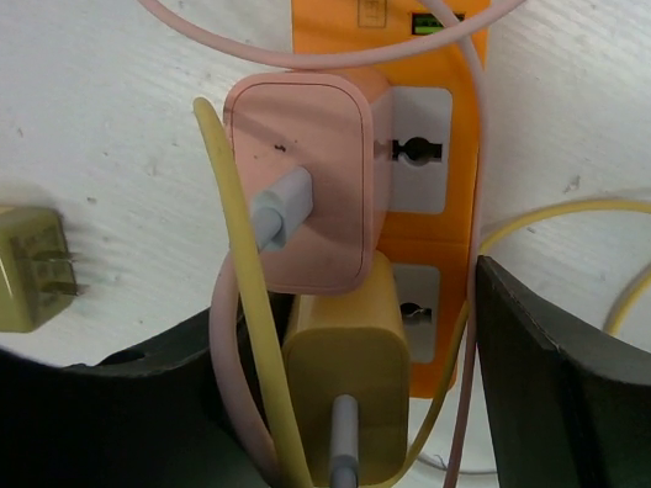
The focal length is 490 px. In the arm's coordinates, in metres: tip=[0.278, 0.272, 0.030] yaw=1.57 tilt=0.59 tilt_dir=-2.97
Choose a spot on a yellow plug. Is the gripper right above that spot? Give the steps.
Yellow plug: at (31, 275)
Spot straight below the gripper: (388, 268)
Error right in the image ≈ -0.130 m
Error up in the image ≈ -0.012 m
Image right, in the arm's axes = (cos(yaw), sin(yaw)) = (cos(1.57), sin(1.57)) = (0.001, 1.000)
Image up, in the arm's axes = (-sin(yaw), cos(yaw)) = (-1.000, 0.001)
Move = error right * image right + error up * image up = -0.130 * (0.001, 1.000) + (-0.012) * (-1.000, 0.001) = (0.012, -0.130) m
Goal = tip + move = (0.278, 0.272) + (0.012, -0.130) = (0.290, 0.142) m
Distance to move = sqrt(0.012^2 + (-0.130)^2) = 0.131 m
Lined up (within 0.02 m)? 0.131 >= 0.02, so no
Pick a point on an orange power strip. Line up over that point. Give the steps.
Orange power strip: at (347, 8)
Spot straight below the gripper: (388, 268)
Error right in the image ≈ -0.008 m
Error up in the image ≈ 0.073 m
Image right, in the arm's axes = (cos(yaw), sin(yaw)) = (cos(1.57), sin(1.57)) = (0.001, 1.000)
Image up, in the arm's axes = (-sin(yaw), cos(yaw)) = (-1.000, 0.001)
Move = error right * image right + error up * image up = -0.008 * (0.001, 1.000) + 0.073 * (-1.000, 0.001) = (-0.073, -0.008) m
Goal = tip + move = (0.278, 0.272) + (-0.073, -0.008) = (0.205, 0.264) m
Distance to move = sqrt((-0.073)^2 + (-0.008)^2) = 0.073 m
Lined up already (within 0.02 m)? 0.073 >= 0.02, so no
